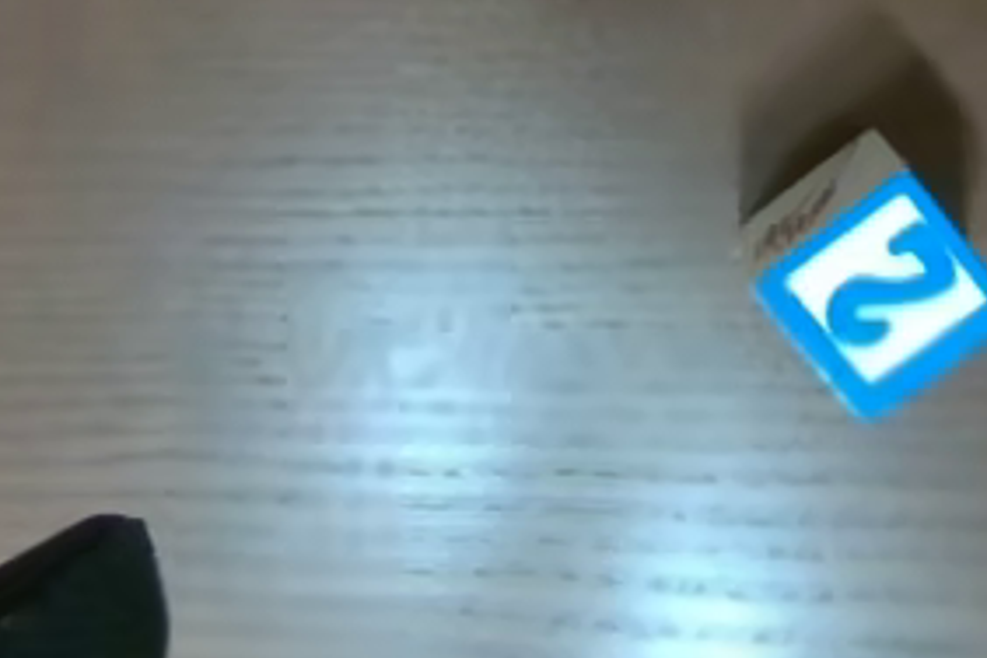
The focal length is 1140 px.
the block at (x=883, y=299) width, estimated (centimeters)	3
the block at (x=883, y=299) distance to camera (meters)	0.17
